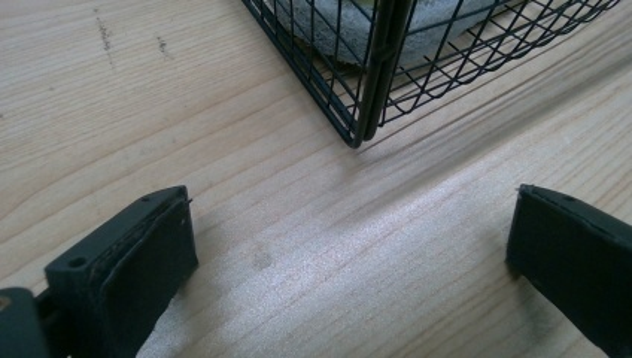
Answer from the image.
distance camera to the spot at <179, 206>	76 millimetres
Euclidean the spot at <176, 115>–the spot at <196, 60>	29 millimetres
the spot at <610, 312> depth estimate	62 millimetres
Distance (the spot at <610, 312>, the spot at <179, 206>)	91 millimetres
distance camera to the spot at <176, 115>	123 millimetres
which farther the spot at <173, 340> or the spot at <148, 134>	The spot at <148, 134>
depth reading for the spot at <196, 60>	136 millimetres
